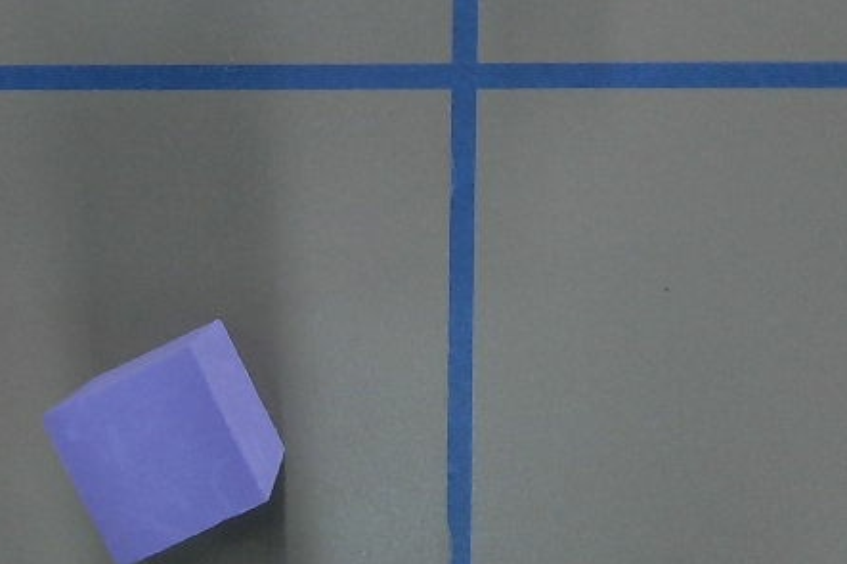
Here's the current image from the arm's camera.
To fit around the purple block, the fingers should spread 0.077 m.
